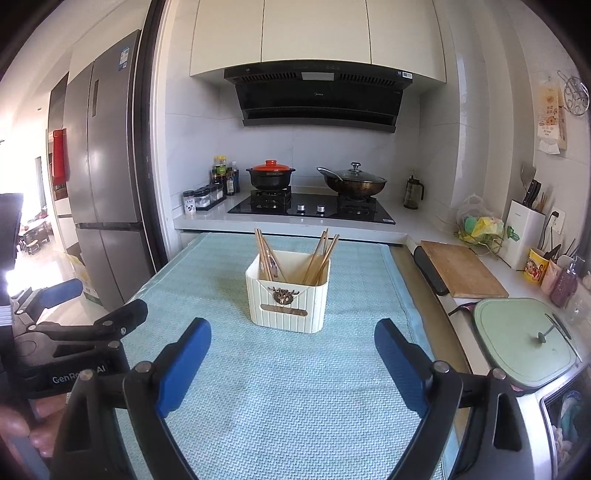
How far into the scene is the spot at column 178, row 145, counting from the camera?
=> approx. 88.1 centimetres
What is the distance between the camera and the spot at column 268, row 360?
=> approx. 39.0 centimetres
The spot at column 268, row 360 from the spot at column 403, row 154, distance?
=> approx. 133.0 centimetres
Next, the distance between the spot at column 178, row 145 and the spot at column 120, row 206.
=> approx. 43.1 centimetres
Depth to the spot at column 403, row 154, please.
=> approx. 116.1 centimetres
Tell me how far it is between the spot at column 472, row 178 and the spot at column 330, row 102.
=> approx. 79.1 centimetres
